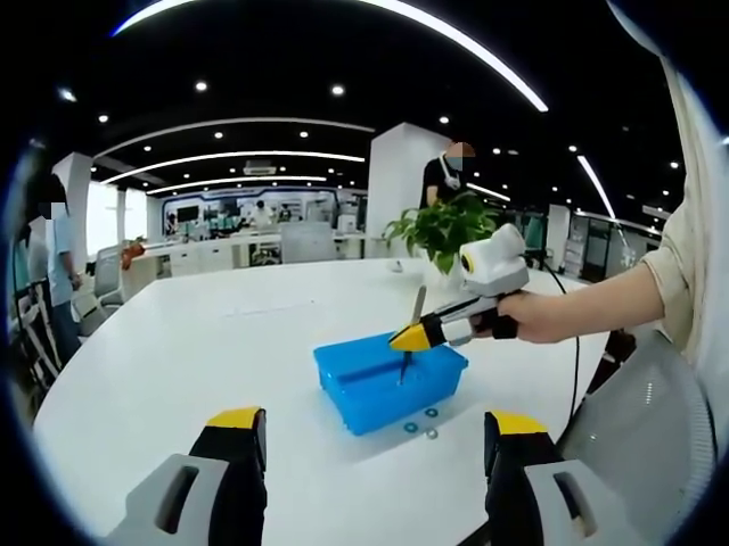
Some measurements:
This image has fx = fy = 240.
**Question:** Tell me: the spot at (394,132) or the tweezers seen at (417,306), which is nearer the camera?
**Answer:** the tweezers seen at (417,306)

**Question:** Tell me: the spot at (502,436) or the spot at (262,404), which is nearer the camera?
**Answer:** the spot at (502,436)

**Question:** Tell me: the spot at (426,460) or the spot at (294,339), which is nearer the camera?
**Answer:** the spot at (426,460)

**Question:** Tell me: the spot at (412,274) or the spot at (418,159), which is nearer the camera?
**Answer:** the spot at (412,274)

**Question:** The tweezers seen at (417,306) from the spot at (294,339), distance?
**Answer:** roughly 25.1 cm

**Question:** How long would a straight line from the spot at (394,132) to the spot at (426,460) be?
**Answer:** roughly 385.2 cm

**Question:** How far do you reckon the spot at (412,274) is from the spot at (418,159)?
**Answer:** roughly 275.5 cm

